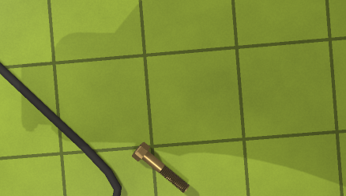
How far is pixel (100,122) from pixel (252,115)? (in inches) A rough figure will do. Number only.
3
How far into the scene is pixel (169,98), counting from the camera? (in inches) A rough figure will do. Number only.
10
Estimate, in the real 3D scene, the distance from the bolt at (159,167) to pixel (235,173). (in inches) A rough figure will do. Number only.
2
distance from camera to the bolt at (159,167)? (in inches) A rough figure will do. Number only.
10
